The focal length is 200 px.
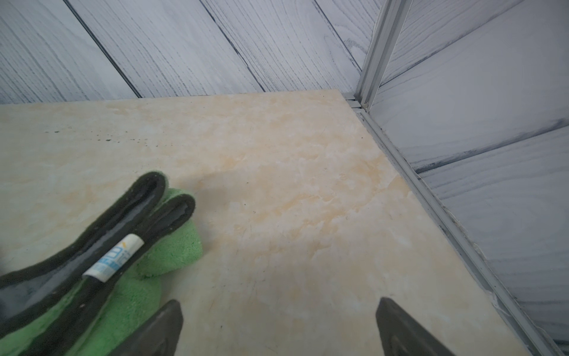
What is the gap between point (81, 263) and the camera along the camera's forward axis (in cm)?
11.2

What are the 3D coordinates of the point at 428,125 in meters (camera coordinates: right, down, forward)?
(0.227, -0.091, 0.306)

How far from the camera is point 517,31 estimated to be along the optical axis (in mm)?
207

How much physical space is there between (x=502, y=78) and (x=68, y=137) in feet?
1.77

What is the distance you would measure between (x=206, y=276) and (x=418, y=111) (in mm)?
370

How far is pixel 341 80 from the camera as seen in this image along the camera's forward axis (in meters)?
0.41

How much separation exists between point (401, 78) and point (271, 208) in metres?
0.31

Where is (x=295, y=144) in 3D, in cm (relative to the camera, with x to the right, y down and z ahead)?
(2.0, -5.9, 28.6)

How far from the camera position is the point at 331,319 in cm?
16.2

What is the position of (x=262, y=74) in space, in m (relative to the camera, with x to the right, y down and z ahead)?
(-0.035, -0.203, 0.379)

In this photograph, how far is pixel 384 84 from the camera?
36.5 cm

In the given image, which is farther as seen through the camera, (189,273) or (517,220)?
(517,220)

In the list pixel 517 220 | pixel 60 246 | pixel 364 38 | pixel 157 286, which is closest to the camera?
pixel 157 286

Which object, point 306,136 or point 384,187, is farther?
point 306,136

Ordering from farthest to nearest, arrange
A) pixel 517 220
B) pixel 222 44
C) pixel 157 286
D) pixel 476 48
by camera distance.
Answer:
pixel 222 44 > pixel 476 48 > pixel 517 220 > pixel 157 286

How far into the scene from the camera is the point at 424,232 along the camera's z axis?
0.703 feet

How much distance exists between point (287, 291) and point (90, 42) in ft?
1.41

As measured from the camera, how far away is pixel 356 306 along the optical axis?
16.9cm

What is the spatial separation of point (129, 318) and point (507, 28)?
0.42 meters

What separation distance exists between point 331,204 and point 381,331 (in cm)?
14.8

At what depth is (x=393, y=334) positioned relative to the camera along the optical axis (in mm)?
80

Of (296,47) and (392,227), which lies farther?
(296,47)

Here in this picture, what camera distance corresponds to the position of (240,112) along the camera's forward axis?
326 millimetres
